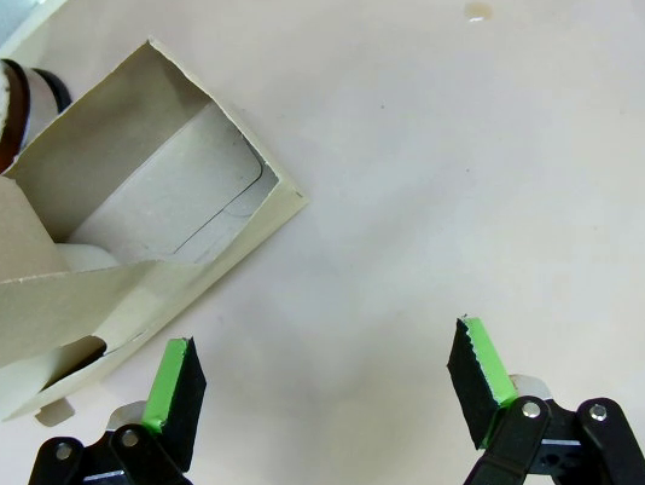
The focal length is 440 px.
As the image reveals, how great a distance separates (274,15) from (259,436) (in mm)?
257

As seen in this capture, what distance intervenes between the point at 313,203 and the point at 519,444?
181mm

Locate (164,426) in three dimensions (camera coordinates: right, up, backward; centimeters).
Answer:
(-3.8, -4.5, -9.5)

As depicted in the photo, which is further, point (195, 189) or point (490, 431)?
point (195, 189)

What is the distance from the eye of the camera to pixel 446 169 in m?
0.235

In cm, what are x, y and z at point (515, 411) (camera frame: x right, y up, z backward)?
(4.4, -3.9, -8.9)

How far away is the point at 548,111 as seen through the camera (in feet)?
0.754

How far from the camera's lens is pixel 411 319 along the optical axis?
0.770ft

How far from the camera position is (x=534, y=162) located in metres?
0.230

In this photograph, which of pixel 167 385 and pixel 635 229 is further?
pixel 635 229

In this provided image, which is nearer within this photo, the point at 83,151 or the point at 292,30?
the point at 83,151

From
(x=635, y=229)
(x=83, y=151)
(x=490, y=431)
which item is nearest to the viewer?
(x=490, y=431)

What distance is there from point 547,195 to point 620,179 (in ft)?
0.180

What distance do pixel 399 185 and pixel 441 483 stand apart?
17.8cm

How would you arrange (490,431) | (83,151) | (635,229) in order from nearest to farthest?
(490,431), (83,151), (635,229)

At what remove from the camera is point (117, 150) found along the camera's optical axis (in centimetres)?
21.5

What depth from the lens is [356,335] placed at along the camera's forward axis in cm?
23.8

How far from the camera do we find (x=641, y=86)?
0.732 ft

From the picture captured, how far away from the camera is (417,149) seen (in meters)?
0.237

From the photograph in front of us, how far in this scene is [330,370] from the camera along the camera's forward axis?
238 mm

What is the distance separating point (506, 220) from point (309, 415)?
0.156 metres

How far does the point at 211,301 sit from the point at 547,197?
20.3 centimetres

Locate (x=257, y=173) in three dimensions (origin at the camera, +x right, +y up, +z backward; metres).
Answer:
(-0.037, 0.039, -0.245)
